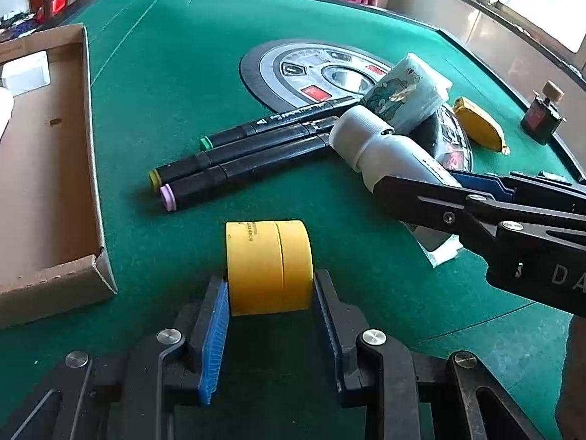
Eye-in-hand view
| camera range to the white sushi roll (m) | Can't see any white sushi roll |
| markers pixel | [248, 159] |
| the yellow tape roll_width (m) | 0.031 |
